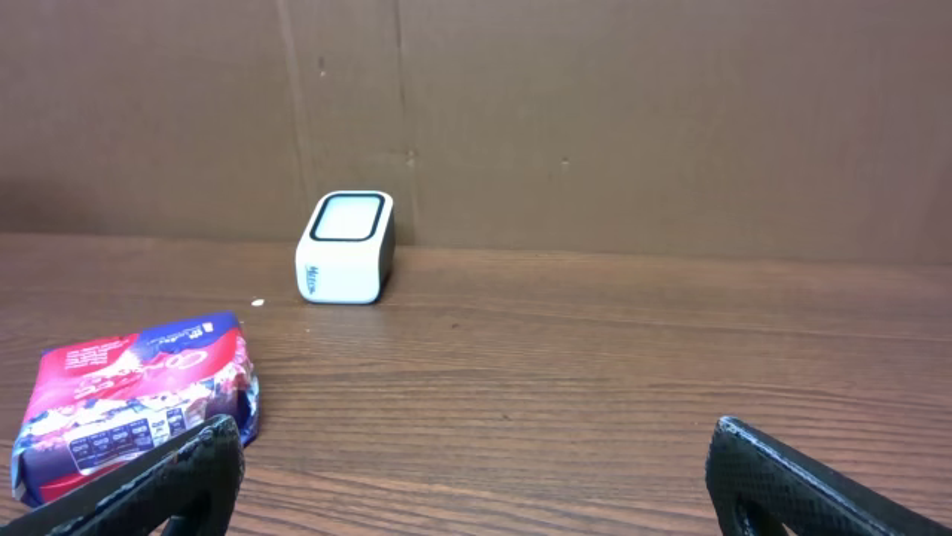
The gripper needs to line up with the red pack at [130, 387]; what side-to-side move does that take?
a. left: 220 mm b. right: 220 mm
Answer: a. left: 220 mm
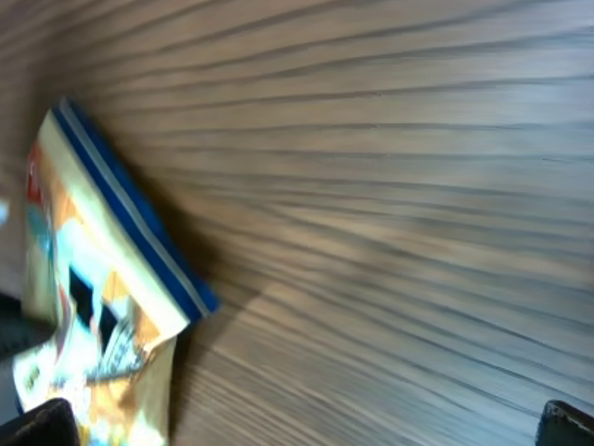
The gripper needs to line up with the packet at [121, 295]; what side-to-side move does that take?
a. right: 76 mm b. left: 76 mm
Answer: b. left: 76 mm
